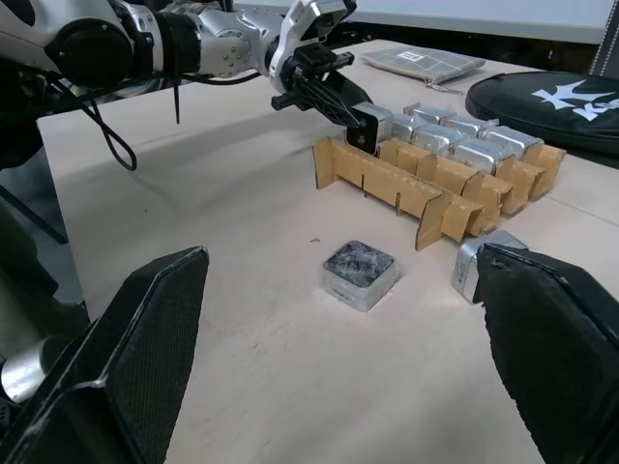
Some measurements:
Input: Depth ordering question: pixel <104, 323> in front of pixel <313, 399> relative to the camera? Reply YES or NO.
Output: YES.
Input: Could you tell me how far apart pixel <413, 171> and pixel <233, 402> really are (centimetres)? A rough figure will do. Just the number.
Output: 26
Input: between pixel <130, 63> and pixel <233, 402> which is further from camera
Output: pixel <130, 63>
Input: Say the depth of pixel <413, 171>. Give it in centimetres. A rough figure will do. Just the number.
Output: 37
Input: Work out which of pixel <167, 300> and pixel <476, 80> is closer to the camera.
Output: pixel <167, 300>
